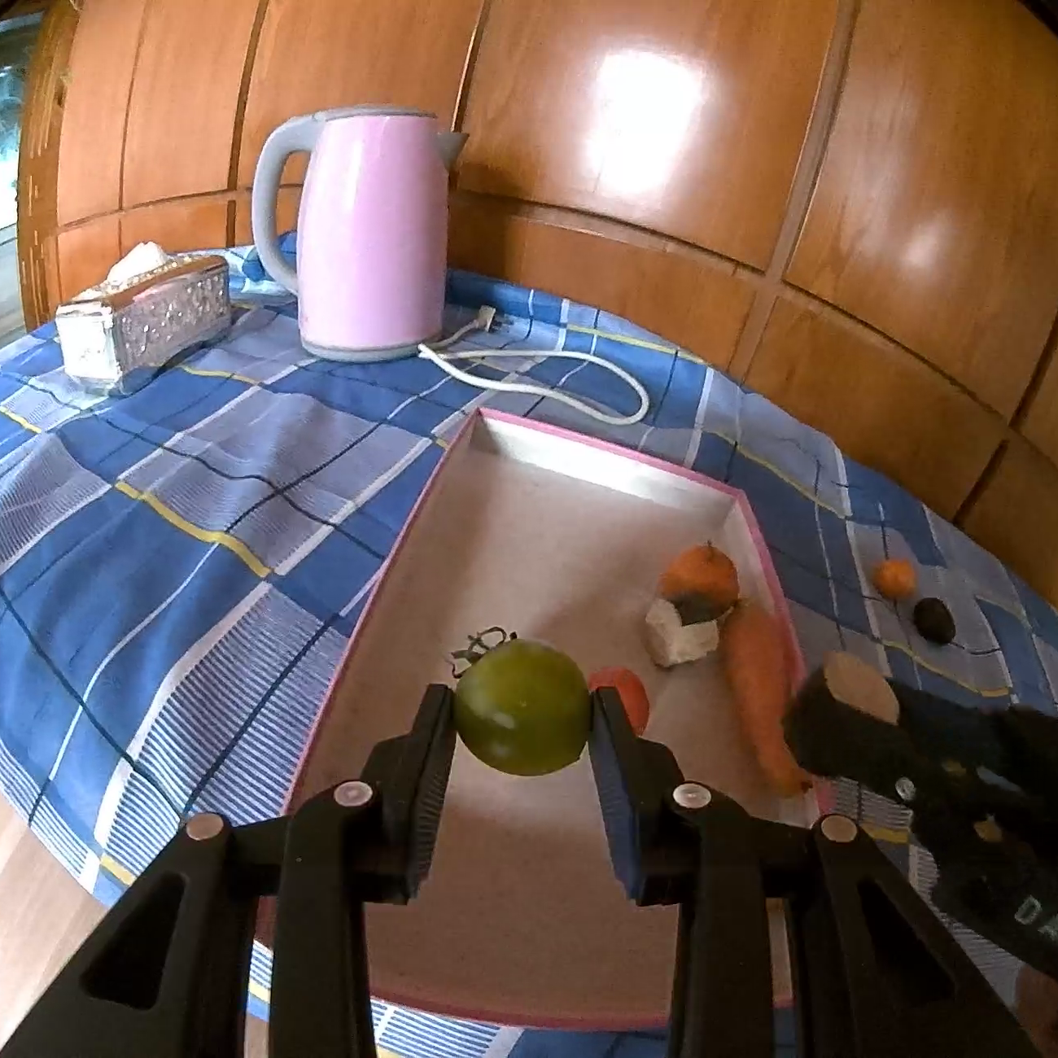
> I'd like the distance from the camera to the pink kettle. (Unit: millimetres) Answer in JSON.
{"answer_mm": 336}
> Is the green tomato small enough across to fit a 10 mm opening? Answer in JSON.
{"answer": false}
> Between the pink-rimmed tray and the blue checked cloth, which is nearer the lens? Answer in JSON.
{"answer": "blue checked cloth"}
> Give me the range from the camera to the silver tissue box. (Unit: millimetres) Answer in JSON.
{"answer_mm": 315}
